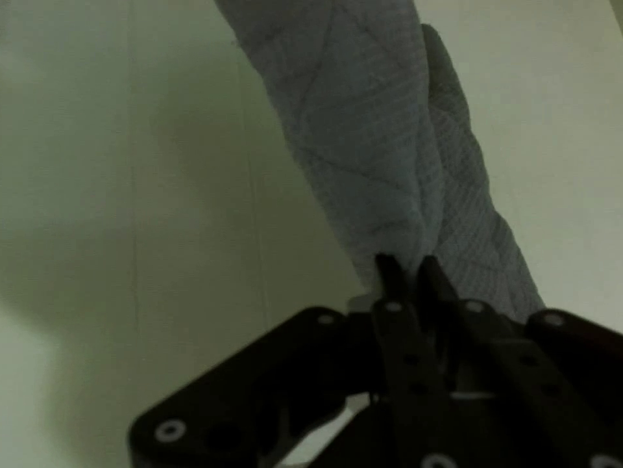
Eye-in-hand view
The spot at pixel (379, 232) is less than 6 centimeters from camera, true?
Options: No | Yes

No

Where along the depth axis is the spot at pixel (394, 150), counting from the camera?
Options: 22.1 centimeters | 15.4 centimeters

15.4 centimeters

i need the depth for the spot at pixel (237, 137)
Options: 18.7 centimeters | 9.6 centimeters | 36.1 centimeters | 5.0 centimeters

36.1 centimeters

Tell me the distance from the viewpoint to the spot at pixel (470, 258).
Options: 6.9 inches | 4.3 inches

6.9 inches

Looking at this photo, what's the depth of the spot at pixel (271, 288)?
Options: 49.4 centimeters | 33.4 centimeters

33.4 centimeters

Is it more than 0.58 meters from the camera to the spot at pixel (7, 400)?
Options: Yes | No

No

